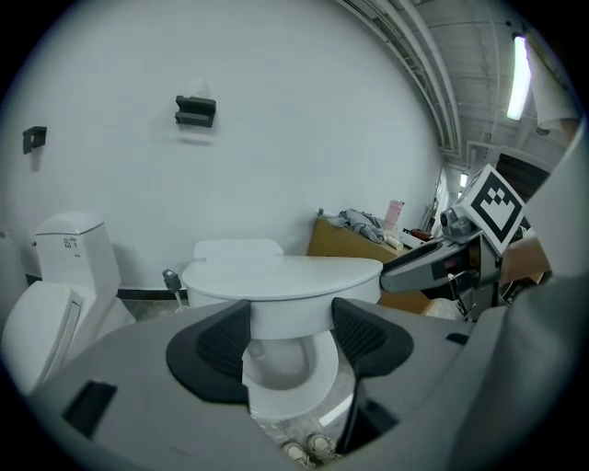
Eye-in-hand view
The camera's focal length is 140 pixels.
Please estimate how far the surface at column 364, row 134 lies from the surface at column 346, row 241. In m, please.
I get 0.90 m.
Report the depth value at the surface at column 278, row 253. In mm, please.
About 651 mm from the camera.
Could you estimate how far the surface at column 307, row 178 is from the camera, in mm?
839 mm or so.
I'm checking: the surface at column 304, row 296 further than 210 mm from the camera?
No.
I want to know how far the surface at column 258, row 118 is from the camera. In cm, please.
Maybe 57 cm.
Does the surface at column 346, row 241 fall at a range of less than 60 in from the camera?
Yes.
